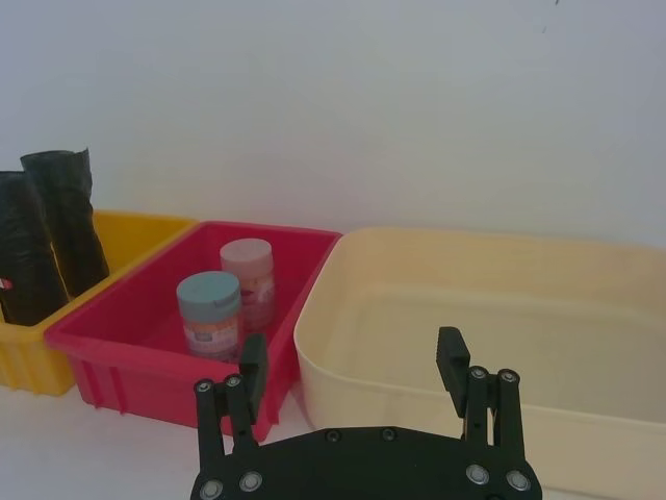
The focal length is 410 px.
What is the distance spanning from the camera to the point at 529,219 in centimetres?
47.7

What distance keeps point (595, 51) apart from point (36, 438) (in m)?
0.591

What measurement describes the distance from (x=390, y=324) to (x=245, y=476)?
0.333 meters

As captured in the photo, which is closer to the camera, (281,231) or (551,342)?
(551,342)

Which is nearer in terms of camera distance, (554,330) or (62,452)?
(62,452)

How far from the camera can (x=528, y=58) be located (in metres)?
0.410

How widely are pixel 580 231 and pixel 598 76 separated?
166mm

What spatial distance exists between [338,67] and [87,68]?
0.322m

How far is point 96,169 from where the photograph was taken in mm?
570

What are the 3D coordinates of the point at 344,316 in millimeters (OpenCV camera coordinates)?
(11, 69, 430)

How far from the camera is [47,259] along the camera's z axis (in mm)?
362

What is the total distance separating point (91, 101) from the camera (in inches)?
20.84

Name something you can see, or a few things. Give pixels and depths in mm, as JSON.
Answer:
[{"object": "cream tub", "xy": [468, 302], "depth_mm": 454}]

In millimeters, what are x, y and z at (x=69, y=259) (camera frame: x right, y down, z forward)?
(-284, 10, 434)

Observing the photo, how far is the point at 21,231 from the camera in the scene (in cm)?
33.6

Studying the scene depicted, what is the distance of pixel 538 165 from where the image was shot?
45.1 centimetres

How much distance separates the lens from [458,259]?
45.6cm

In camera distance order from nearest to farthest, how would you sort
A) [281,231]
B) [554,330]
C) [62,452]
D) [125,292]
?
[62,452], [125,292], [554,330], [281,231]
